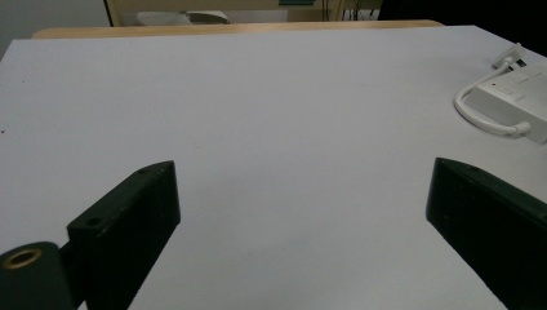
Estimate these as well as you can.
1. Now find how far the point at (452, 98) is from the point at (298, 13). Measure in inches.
64.2 inches
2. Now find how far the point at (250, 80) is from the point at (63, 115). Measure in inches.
7.3 inches
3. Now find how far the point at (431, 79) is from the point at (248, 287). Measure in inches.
14.4 inches
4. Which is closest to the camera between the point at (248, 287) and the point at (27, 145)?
the point at (248, 287)
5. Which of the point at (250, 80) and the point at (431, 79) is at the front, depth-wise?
the point at (250, 80)
